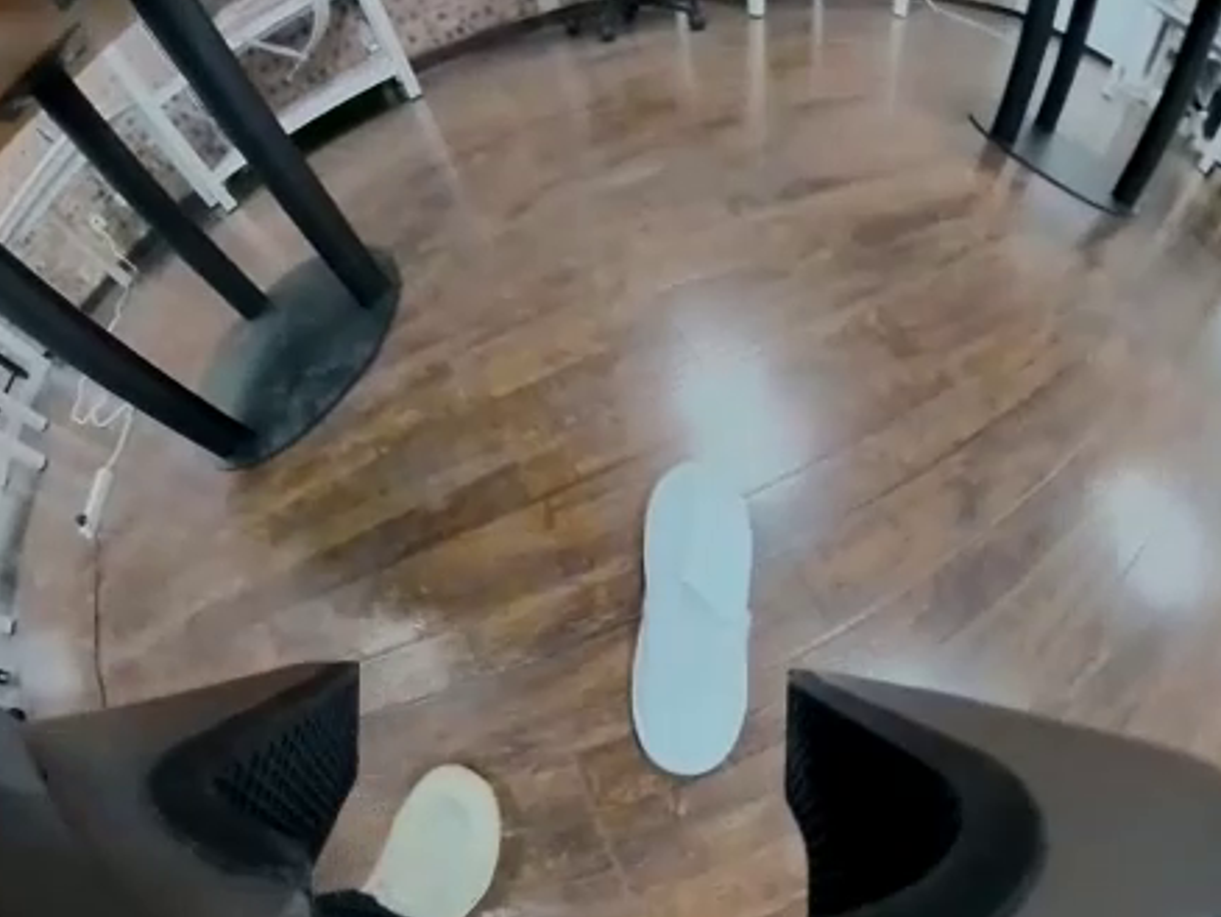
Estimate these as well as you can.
Would you mind estimating how wide the slipper is?
11 centimeters.
